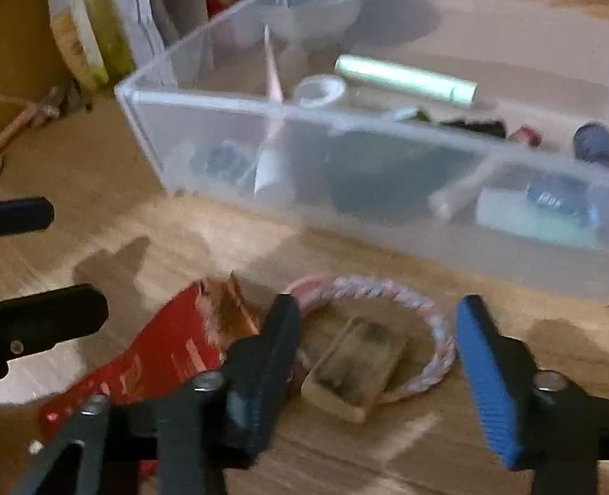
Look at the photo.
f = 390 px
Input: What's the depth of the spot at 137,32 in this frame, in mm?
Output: 303 mm
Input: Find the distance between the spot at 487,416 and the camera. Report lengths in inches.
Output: 3.1 in
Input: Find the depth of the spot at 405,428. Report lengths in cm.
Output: 13.2 cm
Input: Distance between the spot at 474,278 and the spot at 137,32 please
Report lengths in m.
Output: 0.343 m
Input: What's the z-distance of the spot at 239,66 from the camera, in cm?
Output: 24.7 cm
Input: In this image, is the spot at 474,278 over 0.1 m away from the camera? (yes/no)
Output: Yes
